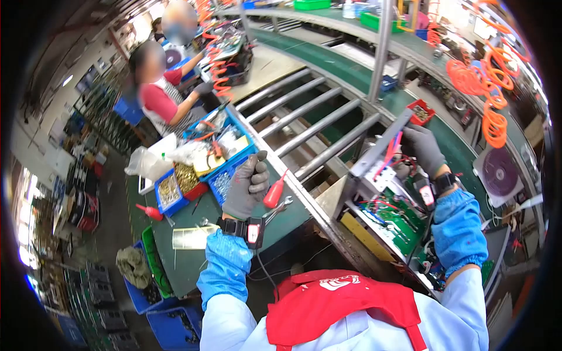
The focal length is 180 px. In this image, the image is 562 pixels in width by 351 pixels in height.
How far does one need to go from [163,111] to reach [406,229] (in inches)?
50.33

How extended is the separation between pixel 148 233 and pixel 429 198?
159.1 centimetres

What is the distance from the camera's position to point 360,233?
52.3 centimetres

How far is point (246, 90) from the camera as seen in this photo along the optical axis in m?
1.141

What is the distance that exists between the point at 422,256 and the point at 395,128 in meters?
0.299

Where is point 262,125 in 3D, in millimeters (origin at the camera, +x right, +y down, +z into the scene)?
(-156, -354, 1331)

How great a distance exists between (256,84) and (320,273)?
1170 mm

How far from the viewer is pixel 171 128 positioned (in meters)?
1.059

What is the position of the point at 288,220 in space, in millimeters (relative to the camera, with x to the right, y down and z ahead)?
(21, 182, 655)

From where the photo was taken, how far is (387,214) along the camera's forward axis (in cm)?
36.4

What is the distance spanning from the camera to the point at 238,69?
1051mm

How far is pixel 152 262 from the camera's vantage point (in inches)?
38.30

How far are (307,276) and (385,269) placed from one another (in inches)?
12.05

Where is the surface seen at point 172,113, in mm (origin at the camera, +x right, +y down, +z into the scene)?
(-691, -364, 930)

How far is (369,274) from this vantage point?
52.0cm

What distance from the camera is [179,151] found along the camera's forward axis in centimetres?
74.0

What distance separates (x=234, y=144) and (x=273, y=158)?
0.183m

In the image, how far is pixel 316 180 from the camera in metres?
1.189
